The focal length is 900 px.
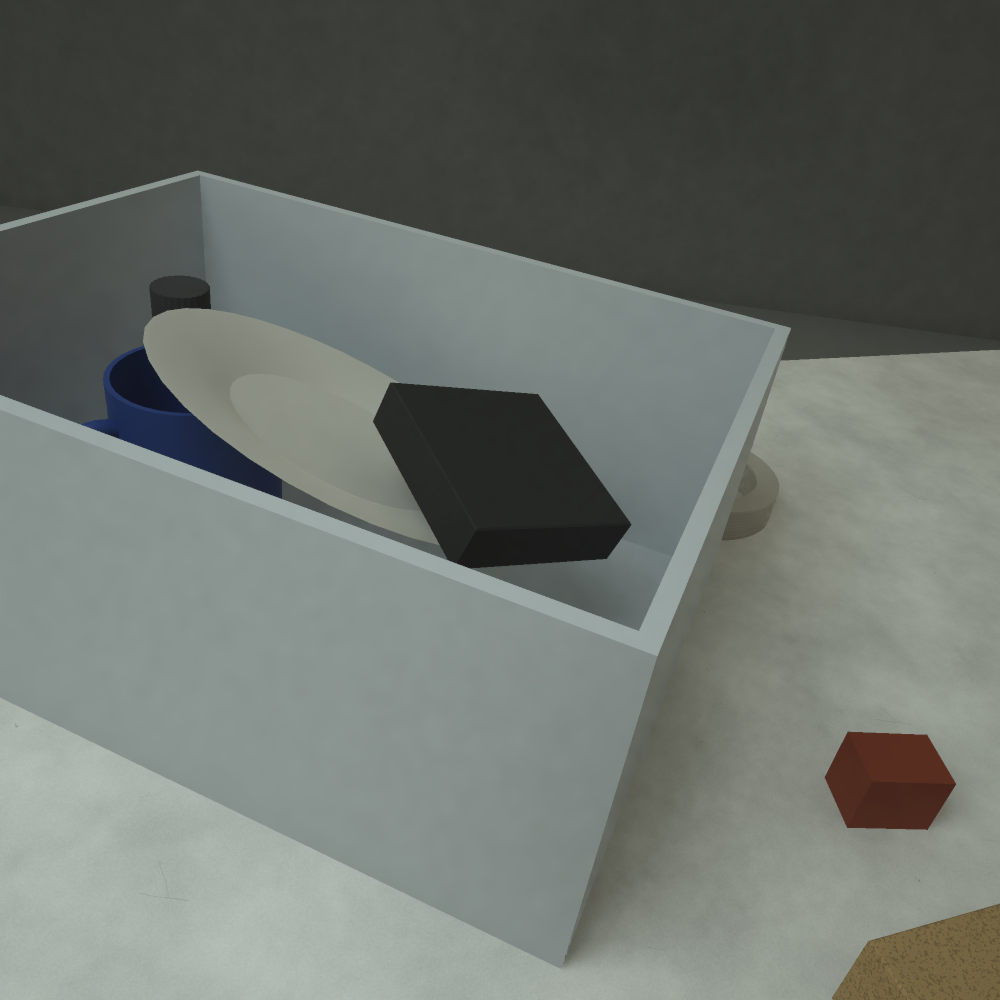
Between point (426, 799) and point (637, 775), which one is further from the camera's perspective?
point (637, 775)

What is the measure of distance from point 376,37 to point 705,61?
90.8 cm

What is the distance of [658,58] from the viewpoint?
246.9 centimetres

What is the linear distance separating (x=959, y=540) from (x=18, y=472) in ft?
2.010

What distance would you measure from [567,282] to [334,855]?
335 millimetres

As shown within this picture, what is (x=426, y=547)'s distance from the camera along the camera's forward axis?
1.855 feet

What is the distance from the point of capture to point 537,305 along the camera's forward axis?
543 millimetres

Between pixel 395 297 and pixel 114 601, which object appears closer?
pixel 114 601

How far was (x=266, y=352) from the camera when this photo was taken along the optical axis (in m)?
0.488

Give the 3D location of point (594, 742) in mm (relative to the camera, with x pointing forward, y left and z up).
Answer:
(287, -30, -78)

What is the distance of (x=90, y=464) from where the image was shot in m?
0.320

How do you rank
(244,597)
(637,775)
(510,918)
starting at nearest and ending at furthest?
(244,597) < (510,918) < (637,775)

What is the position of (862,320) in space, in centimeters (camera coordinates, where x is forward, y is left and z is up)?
(286.6, -116.0, 57.4)

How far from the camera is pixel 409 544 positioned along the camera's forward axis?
566 millimetres

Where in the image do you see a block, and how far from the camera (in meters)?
[888,781], 0.412 meters

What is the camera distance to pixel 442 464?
0.381 m

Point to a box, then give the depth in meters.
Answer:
(497,477), 0.392 meters

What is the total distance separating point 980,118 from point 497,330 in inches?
101.43

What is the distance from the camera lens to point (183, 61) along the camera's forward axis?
251.2 centimetres
